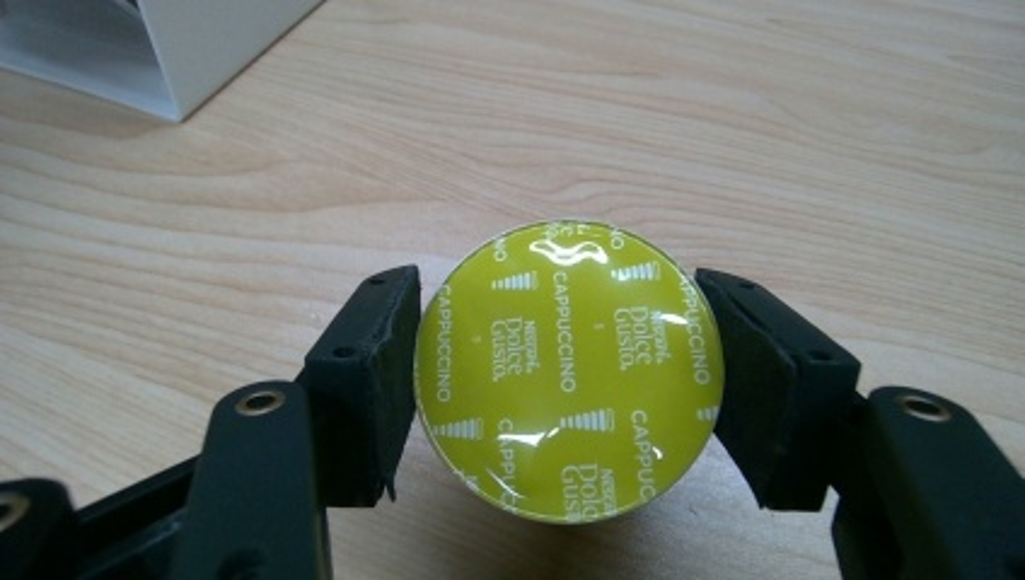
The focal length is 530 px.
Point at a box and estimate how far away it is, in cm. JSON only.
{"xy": [59, 32], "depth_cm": 22.0}
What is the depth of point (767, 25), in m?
0.238
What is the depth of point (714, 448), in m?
0.129
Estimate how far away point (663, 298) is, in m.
0.078
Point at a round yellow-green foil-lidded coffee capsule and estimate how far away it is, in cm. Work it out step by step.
Location: (571, 351)
Edges: (417, 370), (721, 370)
Apparent size = 721 - 417 = 304 px
Physical size ~ 4.5 cm
Distance = focal length * physical size / apparent size = 530 * 4.5 / 304 = 7.8 cm
